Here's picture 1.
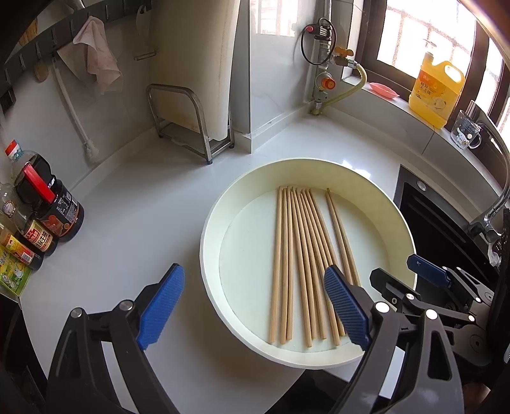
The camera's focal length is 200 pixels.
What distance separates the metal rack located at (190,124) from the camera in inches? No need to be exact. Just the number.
14
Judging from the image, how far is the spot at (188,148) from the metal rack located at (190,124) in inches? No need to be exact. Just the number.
3
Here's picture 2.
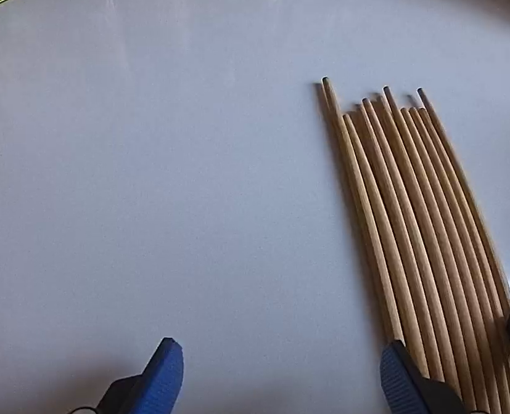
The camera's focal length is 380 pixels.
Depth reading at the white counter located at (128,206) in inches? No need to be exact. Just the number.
7
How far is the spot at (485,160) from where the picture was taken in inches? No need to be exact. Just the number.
8
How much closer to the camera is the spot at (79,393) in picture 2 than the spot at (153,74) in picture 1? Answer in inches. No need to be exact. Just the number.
8
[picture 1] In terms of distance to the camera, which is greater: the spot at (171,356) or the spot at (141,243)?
spot at (141,243)
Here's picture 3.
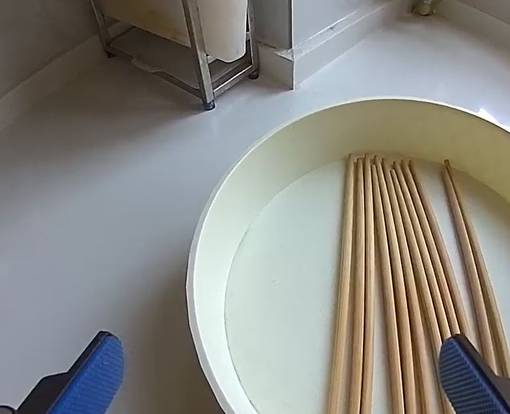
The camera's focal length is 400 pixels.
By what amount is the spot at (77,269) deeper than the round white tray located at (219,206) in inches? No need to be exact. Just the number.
3
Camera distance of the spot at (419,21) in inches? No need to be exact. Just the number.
21
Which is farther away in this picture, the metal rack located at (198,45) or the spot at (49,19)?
spot at (49,19)
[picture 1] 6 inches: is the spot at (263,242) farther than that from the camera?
Yep
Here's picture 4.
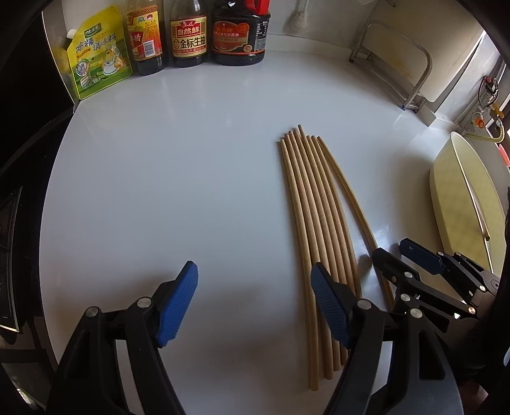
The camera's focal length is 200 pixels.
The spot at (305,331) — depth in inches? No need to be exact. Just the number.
5
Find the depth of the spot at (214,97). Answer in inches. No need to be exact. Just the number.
9
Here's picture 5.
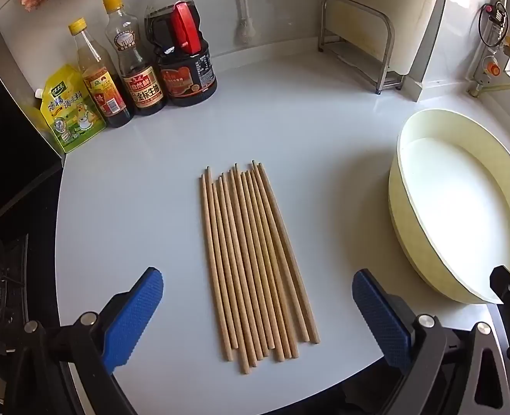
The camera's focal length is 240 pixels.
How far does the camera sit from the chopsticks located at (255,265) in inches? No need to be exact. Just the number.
10
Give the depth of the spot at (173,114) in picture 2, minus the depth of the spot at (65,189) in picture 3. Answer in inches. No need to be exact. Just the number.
-7
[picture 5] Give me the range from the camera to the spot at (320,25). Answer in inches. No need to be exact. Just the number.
17
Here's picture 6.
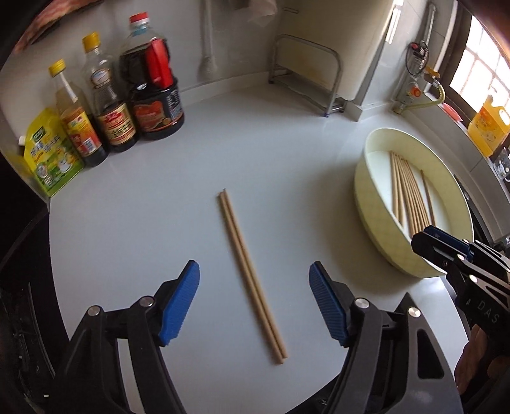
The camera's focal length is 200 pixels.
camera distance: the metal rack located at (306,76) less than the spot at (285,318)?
Nope
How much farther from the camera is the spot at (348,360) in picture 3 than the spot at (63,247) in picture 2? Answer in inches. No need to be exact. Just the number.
3
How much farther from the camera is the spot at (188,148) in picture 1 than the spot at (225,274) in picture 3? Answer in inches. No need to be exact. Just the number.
6
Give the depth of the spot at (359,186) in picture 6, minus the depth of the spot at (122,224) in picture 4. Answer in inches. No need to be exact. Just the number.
4
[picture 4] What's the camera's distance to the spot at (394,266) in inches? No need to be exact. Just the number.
5
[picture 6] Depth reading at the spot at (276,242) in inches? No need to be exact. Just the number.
10
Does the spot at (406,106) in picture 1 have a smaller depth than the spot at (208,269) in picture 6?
Nope
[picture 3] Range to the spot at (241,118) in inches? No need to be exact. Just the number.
16
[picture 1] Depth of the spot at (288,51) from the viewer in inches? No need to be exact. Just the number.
12
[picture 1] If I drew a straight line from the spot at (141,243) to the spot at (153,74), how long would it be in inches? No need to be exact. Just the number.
15
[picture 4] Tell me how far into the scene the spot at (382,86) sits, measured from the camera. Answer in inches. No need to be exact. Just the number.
13
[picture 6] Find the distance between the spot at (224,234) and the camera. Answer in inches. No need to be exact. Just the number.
10
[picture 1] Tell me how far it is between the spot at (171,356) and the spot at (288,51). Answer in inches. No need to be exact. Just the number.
24
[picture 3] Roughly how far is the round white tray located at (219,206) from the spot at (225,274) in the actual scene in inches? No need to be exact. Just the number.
2
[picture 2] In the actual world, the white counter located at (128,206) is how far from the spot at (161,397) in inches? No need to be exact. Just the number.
4
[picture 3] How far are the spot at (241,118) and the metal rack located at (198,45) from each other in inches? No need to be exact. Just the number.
4
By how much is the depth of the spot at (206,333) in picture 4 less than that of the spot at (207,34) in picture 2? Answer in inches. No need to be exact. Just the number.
5
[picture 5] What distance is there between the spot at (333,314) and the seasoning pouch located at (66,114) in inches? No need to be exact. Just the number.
23
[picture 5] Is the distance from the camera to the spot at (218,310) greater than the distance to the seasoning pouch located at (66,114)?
Nope
